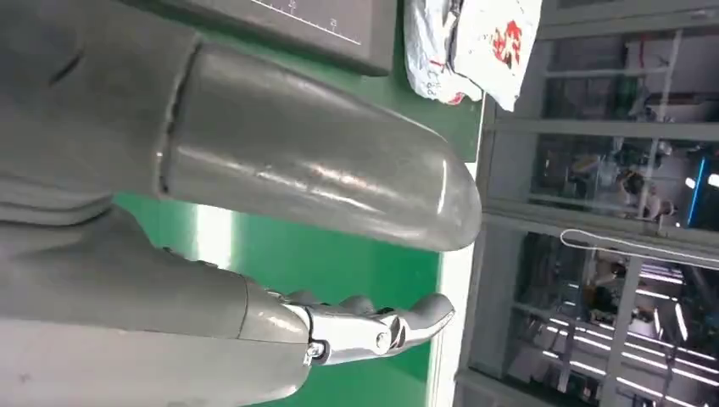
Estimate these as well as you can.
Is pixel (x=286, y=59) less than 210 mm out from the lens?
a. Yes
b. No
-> b
